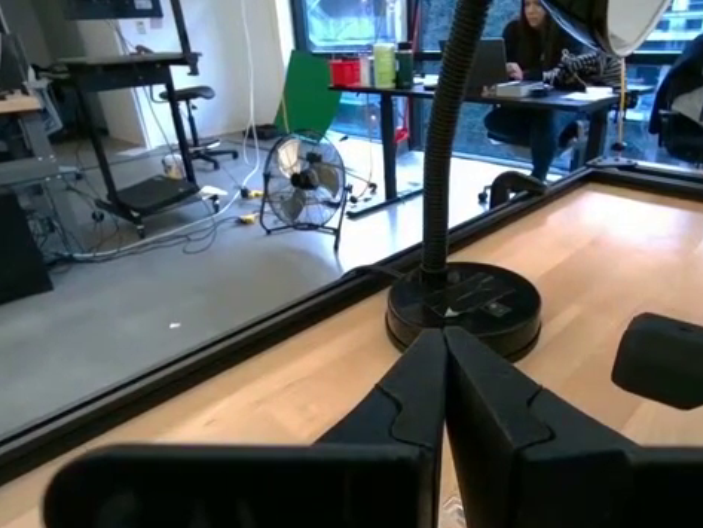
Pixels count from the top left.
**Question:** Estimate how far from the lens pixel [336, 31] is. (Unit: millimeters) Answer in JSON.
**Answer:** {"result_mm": 4573}

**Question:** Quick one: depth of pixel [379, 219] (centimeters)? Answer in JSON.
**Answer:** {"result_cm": 300.6}

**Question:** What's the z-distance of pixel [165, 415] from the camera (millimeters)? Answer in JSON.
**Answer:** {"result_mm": 326}

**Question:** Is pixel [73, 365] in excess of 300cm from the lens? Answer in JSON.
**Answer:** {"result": false}

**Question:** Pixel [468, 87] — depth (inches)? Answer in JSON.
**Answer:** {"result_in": 87.7}

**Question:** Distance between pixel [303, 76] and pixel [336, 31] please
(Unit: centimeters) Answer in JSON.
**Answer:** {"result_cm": 132.5}

